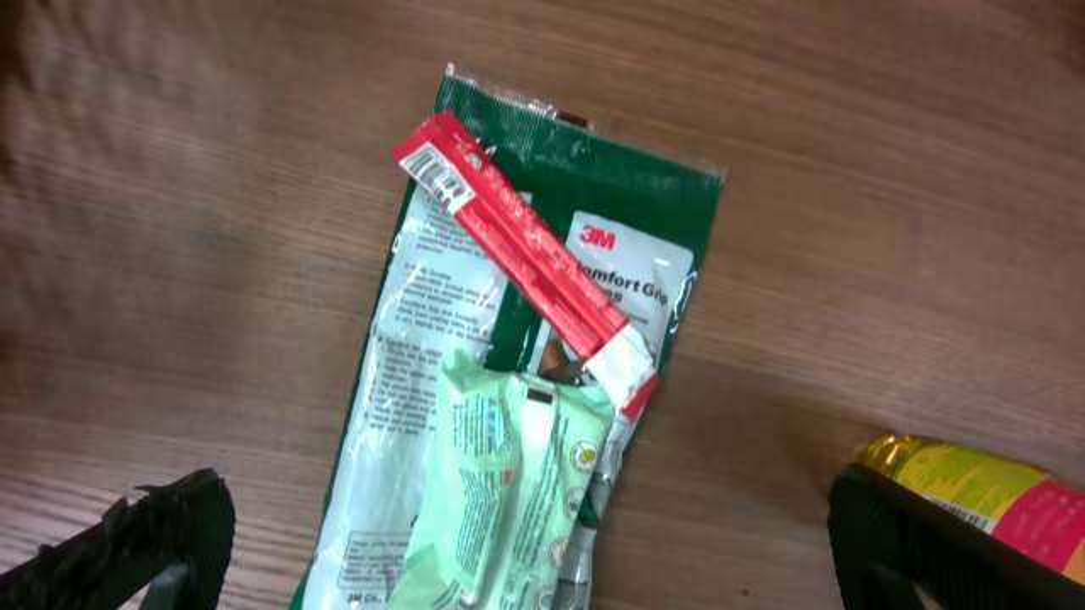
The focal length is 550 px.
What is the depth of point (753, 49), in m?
0.276
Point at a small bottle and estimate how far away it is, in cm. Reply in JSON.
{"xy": [1007, 497], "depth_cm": 21.4}
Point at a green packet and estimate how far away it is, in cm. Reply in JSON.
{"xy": [521, 424], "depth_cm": 22.0}
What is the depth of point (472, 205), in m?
0.233
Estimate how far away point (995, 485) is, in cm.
22.1
